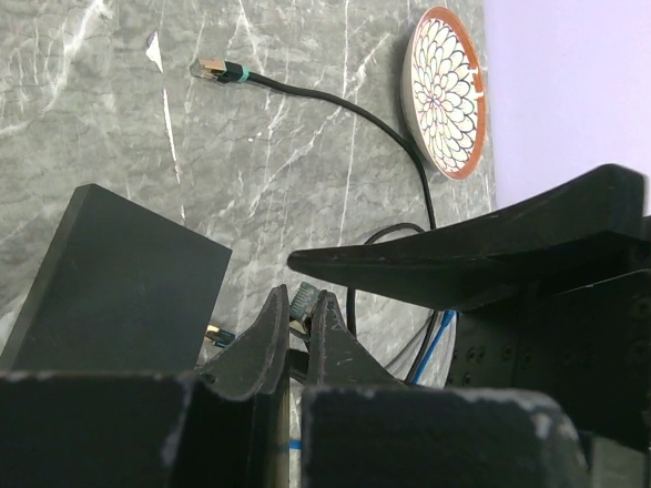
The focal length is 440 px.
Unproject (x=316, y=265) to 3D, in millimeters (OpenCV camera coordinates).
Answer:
(-3, 9, 170)

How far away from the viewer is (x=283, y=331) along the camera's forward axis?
0.337 ft

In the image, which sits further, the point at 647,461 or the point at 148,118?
the point at 148,118

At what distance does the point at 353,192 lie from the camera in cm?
44.3

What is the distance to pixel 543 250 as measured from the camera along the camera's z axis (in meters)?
0.11

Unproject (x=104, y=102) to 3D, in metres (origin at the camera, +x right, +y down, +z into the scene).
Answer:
(-0.133, -0.085, 0.260)

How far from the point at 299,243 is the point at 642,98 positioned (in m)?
0.59

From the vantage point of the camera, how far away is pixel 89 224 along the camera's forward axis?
229 mm

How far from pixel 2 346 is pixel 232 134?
0.653 feet

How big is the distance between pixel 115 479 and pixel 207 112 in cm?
31.4

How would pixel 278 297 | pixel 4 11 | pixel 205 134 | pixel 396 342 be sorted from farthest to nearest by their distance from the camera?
pixel 396 342, pixel 205 134, pixel 4 11, pixel 278 297

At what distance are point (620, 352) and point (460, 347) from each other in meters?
0.08

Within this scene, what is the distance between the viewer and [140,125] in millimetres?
277

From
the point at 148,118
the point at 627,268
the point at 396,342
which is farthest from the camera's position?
the point at 396,342

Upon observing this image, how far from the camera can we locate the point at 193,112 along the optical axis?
12.02 inches

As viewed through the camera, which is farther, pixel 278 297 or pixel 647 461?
pixel 278 297

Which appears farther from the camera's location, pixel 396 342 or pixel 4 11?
pixel 396 342

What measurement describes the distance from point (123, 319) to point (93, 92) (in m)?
0.14

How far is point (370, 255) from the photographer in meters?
0.16

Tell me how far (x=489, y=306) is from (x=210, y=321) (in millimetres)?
213

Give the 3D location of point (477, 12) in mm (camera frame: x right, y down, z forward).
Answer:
(243, -369, 691)

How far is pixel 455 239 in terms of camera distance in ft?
0.46

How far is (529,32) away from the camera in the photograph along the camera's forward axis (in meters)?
0.71
